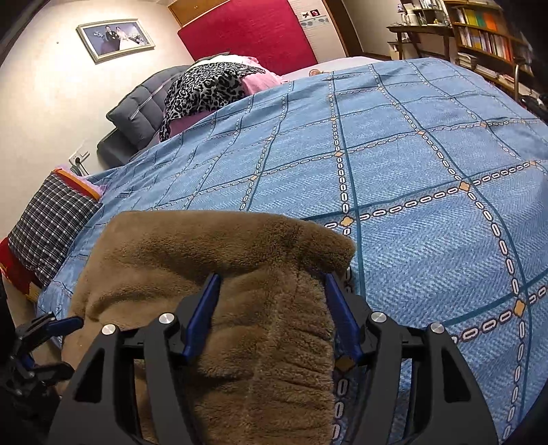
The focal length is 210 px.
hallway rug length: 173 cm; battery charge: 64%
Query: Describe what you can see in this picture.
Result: A piece of fuzzy brown fabric lies between two dark gripper fingers on a bed with a blue patterned cover, with cushions, a framed picture and bookshelves in the background.
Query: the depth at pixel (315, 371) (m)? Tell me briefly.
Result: Estimated at 0.083 m.
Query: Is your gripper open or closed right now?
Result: It is open.
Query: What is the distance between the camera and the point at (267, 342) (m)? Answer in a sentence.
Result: The depth is 0.092 m.
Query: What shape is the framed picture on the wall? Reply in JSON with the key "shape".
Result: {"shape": "rectangular"}
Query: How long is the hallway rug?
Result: The hallway rug is 173 cm long.
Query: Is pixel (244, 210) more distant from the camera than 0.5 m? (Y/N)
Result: N
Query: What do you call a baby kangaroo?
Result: A joey
